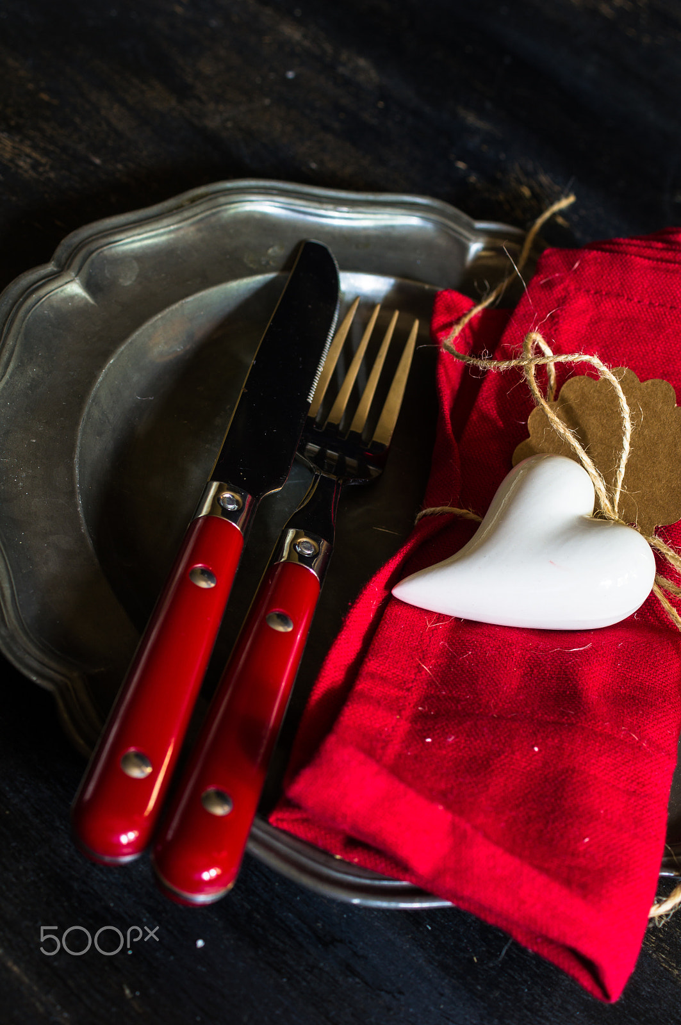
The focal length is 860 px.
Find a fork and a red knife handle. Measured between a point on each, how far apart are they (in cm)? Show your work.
Fork: at (275, 628), depth ≈ 27.5 cm
Red knife handle: at (158, 697), depth ≈ 25.1 cm
Difference across the image ≈ 3.6 cm
Depth difference = 27.5 − 25.1 = 2.4 cm
Distance = √(difference across the image² + depth difference²) = √(3.6² + 2.4²) = 4.3 cm
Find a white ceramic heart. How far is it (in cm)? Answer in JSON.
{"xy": [541, 558], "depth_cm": 28.4}
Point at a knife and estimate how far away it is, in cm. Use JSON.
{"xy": [205, 574], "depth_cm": 27.7}
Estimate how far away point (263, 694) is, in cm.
26.2
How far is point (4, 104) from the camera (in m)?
0.41
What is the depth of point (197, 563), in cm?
27.8
